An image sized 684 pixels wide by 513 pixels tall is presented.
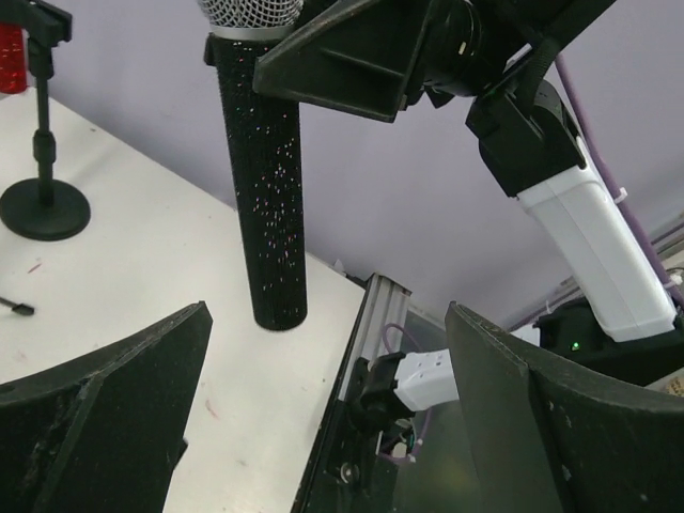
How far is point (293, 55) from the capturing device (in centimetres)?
18.4

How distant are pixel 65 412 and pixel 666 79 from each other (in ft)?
2.311

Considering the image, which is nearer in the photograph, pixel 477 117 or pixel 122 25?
pixel 477 117

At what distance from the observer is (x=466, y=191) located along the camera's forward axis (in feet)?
2.272

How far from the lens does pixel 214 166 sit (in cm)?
78.8

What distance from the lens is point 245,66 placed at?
18.9cm

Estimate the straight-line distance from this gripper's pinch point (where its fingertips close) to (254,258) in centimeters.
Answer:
11.3

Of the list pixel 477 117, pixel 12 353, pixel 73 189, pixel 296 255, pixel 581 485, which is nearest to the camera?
pixel 581 485

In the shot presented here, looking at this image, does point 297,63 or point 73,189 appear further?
point 73,189

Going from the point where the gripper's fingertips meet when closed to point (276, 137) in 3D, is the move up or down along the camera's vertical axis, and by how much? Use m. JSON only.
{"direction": "up", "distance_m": 0.081}

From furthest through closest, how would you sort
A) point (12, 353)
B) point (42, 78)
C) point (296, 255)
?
point (12, 353) → point (42, 78) → point (296, 255)

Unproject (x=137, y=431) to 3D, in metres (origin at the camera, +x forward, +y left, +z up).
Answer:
(0.098, 0.049, -0.040)

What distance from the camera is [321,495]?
1.876 feet

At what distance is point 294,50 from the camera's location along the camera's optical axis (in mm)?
183

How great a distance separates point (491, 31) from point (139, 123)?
693 millimetres

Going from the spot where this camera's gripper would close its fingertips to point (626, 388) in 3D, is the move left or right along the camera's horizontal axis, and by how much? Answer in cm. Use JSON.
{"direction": "right", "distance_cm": 5.8}

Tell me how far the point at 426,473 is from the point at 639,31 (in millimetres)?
683

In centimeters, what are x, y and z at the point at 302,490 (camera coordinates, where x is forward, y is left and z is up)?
(56.9, 5.7, -31.3)

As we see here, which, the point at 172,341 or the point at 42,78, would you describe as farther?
the point at 42,78

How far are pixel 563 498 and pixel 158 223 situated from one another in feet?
2.361

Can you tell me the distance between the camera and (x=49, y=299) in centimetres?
54.7

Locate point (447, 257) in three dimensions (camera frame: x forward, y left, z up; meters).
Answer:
(0.797, -0.195, 0.008)

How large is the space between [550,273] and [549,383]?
762mm

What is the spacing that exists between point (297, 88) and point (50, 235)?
0.557m

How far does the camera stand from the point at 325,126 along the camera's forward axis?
0.677m

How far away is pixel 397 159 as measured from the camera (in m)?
0.686

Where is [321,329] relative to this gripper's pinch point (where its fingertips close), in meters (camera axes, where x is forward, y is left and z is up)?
(0.584, 0.035, -0.101)
